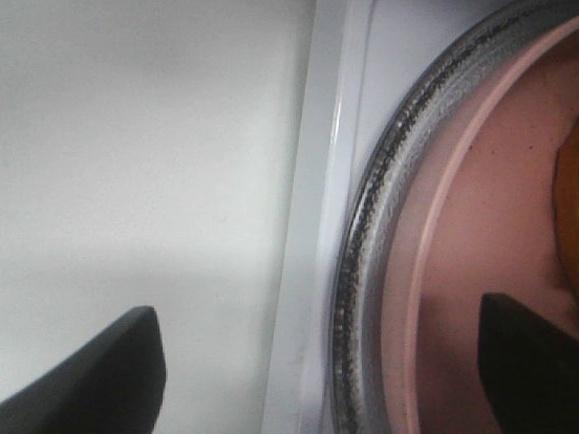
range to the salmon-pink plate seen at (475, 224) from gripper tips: 8.6 cm
